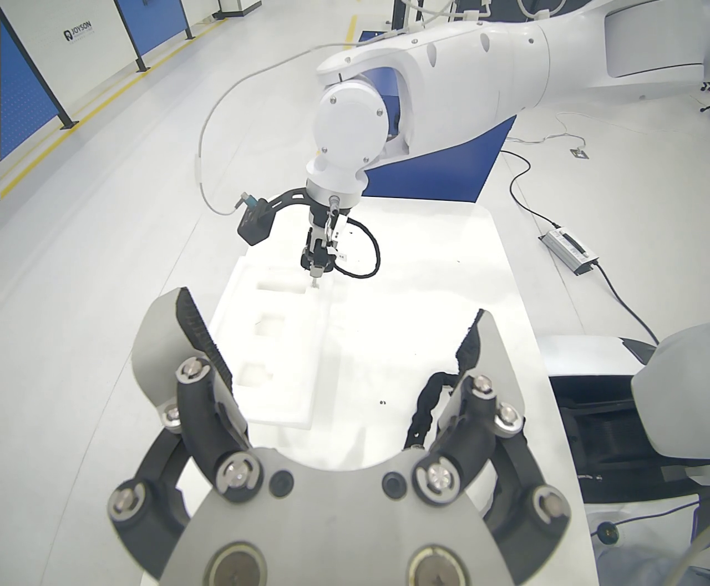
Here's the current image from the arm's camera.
Operator: Between the spot at pixel 629,287 and the foam tray at 277,356, which is further from where the shot was taken? Reply in plain English.
Robot: The spot at pixel 629,287, I'd say.
Operator: Is the spot at pixel 361,206 less than 0.3 meters out from the lens? Answer yes or no.
Robot: No
Operator: How far away does the spot at pixel 224,199 sit from the point where this was shot? Reply in plain English.
Robot: Roughly 1.66 meters from the viewpoint.
Operator: Estimate depth: the spot at pixel 208,186. Reply in plain English.
Robot: The depth is 1.74 meters.
Operator: depth from camera for the spot at pixel 66,319
Reply in plain English.
Robot: Close to 1.19 meters.
Operator: Please estimate how far the spot at pixel 343,121 lies from the foam tray at 277,356. Reply in plain English.
Robot: That's roughly 0.34 meters.
